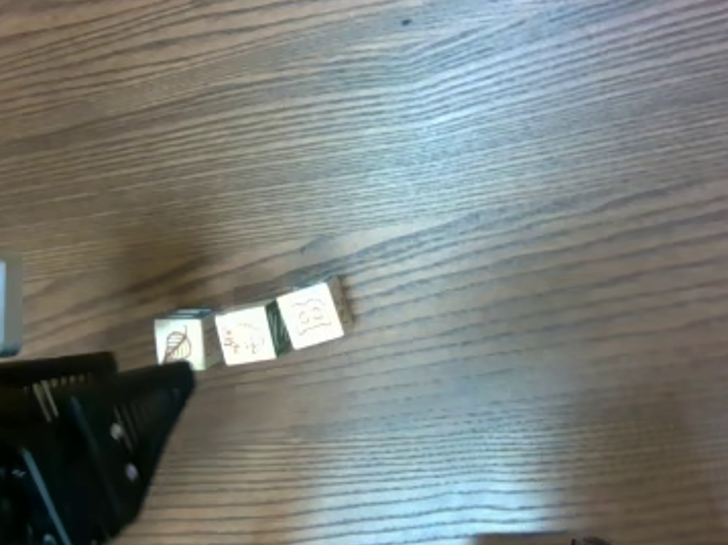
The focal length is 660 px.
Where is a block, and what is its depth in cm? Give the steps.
Location: (312, 308)
Opposite edges: (286, 323), (346, 303)
Apparent span = √((346 - 286)² + (323 - 303)²) = 63 px
Physical span ≈ 3.4 cm
Depth = focal length · physical span / apparent span = 660 · 3.4 / 63 = 35.6 cm
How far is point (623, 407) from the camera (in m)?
0.34
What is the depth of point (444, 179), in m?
0.35
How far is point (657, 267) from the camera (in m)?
0.33
